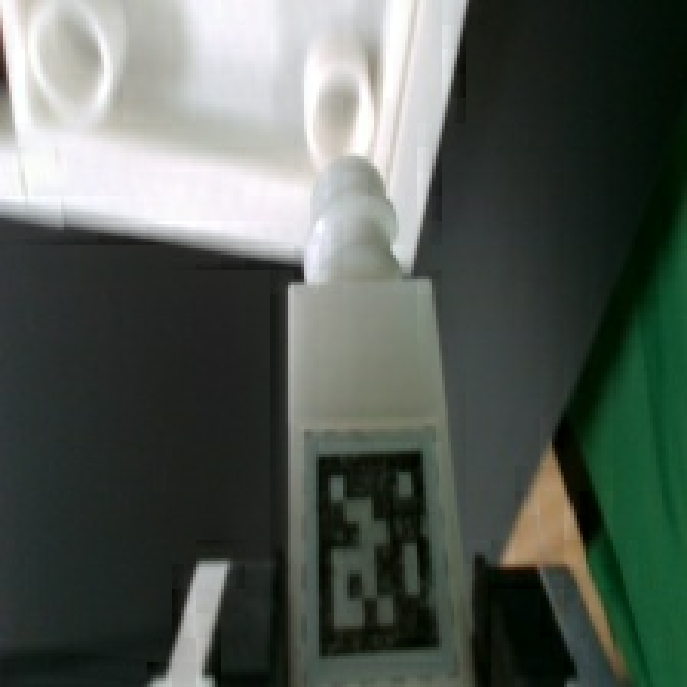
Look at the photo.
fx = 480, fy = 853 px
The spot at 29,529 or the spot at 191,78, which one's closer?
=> spot at 191,78
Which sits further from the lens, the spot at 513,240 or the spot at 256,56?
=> spot at 513,240
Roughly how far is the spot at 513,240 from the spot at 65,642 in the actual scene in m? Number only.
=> 0.430
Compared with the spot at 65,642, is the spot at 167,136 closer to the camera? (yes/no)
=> yes
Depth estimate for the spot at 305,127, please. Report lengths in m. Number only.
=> 0.237
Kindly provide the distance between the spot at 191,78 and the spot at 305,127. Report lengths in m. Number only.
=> 0.057
